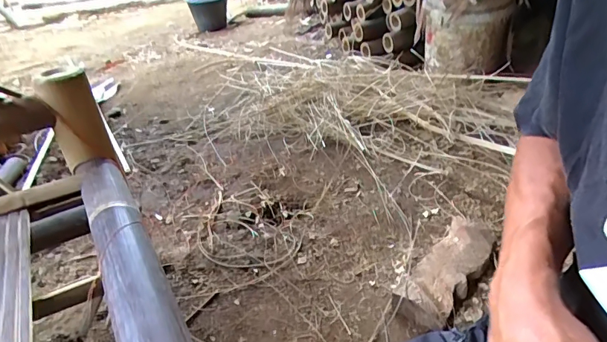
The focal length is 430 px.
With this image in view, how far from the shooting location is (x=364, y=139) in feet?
4.585

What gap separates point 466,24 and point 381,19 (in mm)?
453

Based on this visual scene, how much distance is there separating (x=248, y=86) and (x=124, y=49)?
103.1 centimetres

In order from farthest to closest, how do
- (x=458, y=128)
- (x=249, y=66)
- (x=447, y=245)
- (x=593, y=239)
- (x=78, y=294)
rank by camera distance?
(x=249, y=66)
(x=458, y=128)
(x=447, y=245)
(x=78, y=294)
(x=593, y=239)

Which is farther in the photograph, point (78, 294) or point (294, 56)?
point (294, 56)

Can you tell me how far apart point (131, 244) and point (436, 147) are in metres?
1.020

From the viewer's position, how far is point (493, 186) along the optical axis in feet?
3.865

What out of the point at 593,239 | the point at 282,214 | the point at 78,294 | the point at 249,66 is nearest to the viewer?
the point at 593,239

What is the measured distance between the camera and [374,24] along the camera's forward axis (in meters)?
1.851

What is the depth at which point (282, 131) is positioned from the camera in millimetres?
1476

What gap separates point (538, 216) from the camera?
1.177 ft

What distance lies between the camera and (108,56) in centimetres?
227.7

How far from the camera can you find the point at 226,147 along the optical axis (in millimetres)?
1428

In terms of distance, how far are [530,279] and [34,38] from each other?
2858 mm

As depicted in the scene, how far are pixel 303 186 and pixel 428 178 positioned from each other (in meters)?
0.354

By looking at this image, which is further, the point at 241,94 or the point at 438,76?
the point at 241,94

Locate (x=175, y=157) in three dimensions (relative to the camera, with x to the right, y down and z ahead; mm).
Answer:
(-411, -44, 1395)

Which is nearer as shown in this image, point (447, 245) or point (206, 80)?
point (447, 245)

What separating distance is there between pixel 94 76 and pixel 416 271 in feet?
5.772

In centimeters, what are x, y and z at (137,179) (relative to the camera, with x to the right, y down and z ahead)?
(-50.6, 2.6, 132.5)

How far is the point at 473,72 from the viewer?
4.821ft

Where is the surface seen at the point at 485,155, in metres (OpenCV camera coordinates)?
(0.535, -0.045, 1.275)

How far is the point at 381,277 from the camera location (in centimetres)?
93.8
